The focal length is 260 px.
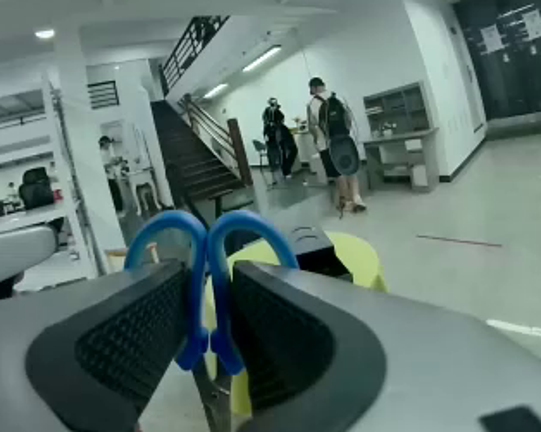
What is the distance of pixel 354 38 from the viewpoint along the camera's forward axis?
3042 mm

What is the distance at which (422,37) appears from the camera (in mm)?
2607

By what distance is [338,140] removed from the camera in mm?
2738

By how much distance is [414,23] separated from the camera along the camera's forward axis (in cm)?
248.8

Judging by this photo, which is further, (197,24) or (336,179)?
(197,24)

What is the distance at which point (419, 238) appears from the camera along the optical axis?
2.145 meters

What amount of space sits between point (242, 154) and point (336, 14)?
8.934ft

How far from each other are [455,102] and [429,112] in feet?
2.664

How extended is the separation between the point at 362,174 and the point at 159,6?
324.6 cm

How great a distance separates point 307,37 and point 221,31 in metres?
1.441

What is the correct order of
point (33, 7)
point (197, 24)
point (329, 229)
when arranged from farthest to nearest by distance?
point (197, 24)
point (329, 229)
point (33, 7)

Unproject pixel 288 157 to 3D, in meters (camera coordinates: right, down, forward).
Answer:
(0.319, -0.959, 4.334)

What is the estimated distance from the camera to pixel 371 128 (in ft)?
11.418

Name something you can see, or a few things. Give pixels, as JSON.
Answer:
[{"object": "scissors", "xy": [204, 314]}]

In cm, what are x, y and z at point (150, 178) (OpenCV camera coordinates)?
(-193.7, -54.8, 393.5)

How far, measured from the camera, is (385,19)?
261.3cm

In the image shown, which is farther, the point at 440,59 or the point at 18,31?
the point at 440,59

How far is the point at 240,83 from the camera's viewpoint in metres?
5.150
